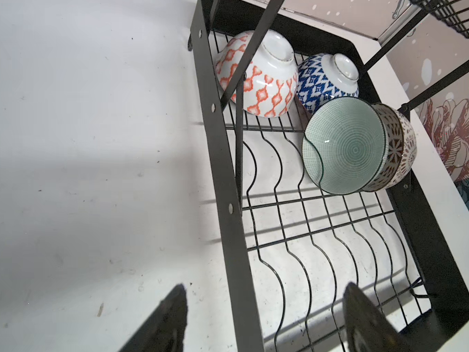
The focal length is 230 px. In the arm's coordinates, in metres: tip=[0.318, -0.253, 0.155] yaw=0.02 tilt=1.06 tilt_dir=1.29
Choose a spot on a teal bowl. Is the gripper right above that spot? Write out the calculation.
Teal bowl: pixel (344, 142)
Spot straight below the gripper: (187, 298)
Gap right in the image ≈ 0.161 m
Gap up in the image ≈ 0.167 m
Image right, in the arm's axes = (cos(yaw), sin(yaw)) = (cos(0.02), sin(0.02)) = (1.000, 0.020)
Image up, in the arm's axes = (-sin(yaw), cos(yaw)) = (-0.020, 1.000)
Move = gap right × image right + gap up × image up = 0.161 × (1.000, 0.020) + 0.167 × (-0.020, 1.000) = (0.158, 0.170) m
Goal = tip + move = (0.318, -0.253) + (0.158, 0.170) = (0.476, -0.083) m
Distance to move = √(0.158² + 0.170²) = 0.232 m
Lined up (within 0.02 m)? 0.232 ≥ 0.02, so no
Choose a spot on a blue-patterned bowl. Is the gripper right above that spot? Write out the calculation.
Blue-patterned bowl: pixel (328, 77)
Spot straight below the gripper: (187, 298)
Gap right in the image ≈ 0.139 m
Gap up in the image ≈ 0.255 m
Image right, in the arm's axes = (cos(yaw), sin(yaw)) = (cos(0.02), sin(0.02)) = (1.000, 0.020)
Image up, in the arm's axes = (-sin(yaw), cos(yaw)) = (-0.020, 1.000)
Move = gap right × image right + gap up × image up = 0.139 × (1.000, 0.020) + 0.255 × (-0.020, 1.000) = (0.134, 0.258) m
Goal = tip + move = (0.318, -0.253) + (0.134, 0.258) = (0.452, 0.005) m
Distance to move = √(0.134² + 0.258²) = 0.291 m
Lined up (within 0.02 m)? 0.291 ≥ 0.02, so no
